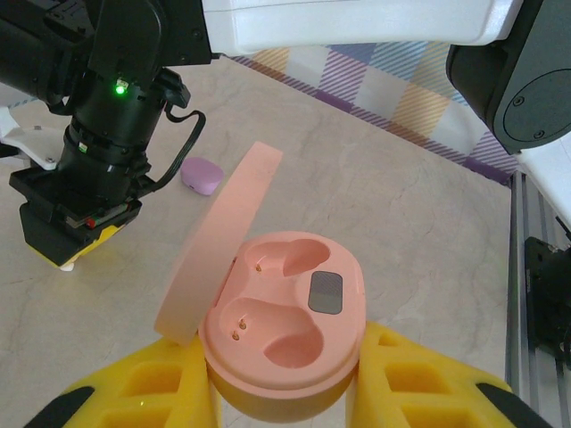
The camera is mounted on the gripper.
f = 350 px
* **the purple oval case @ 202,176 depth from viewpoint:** 44.1 centimetres.
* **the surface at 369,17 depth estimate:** 20.4 centimetres.
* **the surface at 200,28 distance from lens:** 19.9 centimetres.
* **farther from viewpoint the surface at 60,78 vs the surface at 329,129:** The surface at 329,129.
